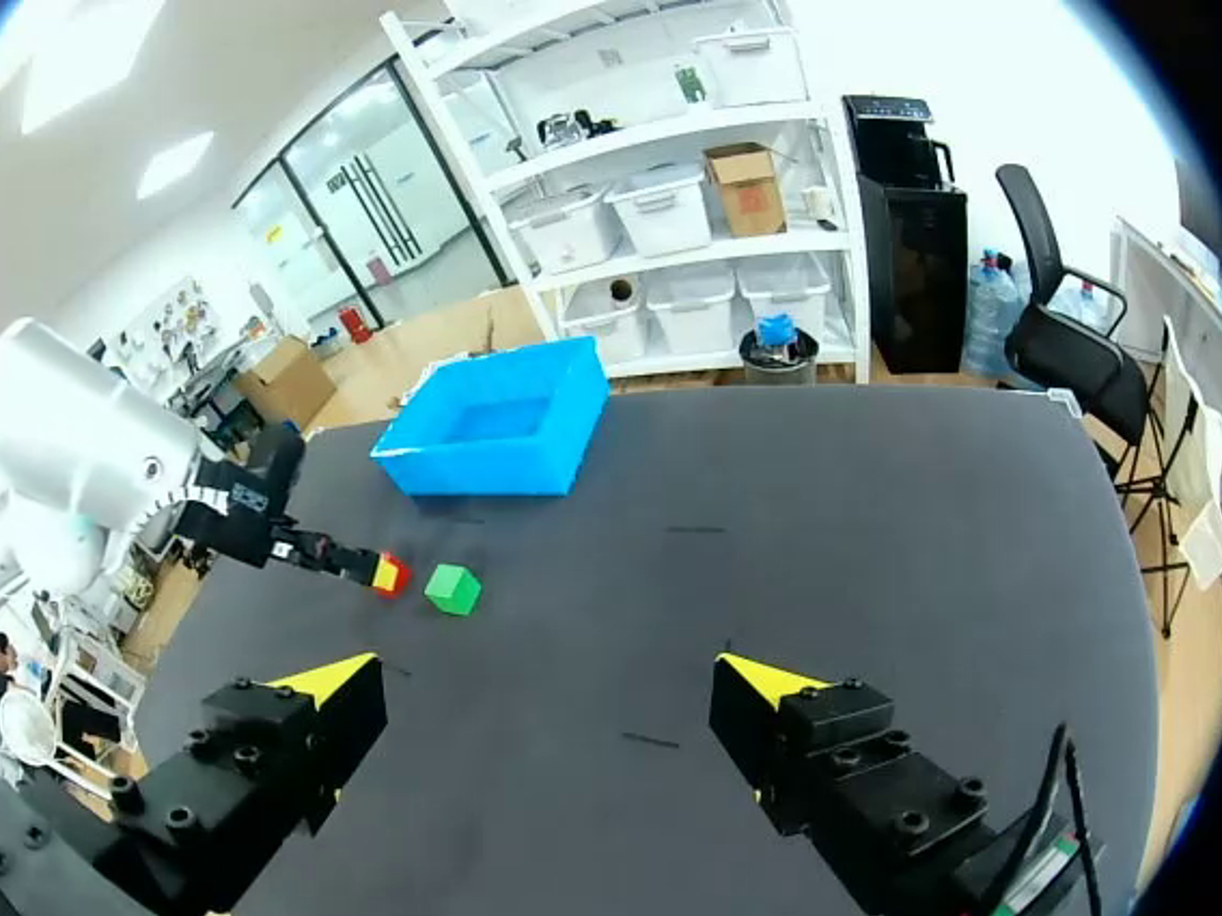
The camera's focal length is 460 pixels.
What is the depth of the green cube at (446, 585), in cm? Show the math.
Actual size ≈ 4.5 cm
Edge pixels: (429, 577), (477, 601)
Apparent size = √((477 - 429)² + (601 - 577)²) = 54 px
Depth = focal length · actual size / apparent size = 460 · 4.5 / 54 = 38.3 cm
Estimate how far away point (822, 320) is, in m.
1.240
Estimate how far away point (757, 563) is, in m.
0.297
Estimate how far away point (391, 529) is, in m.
0.485
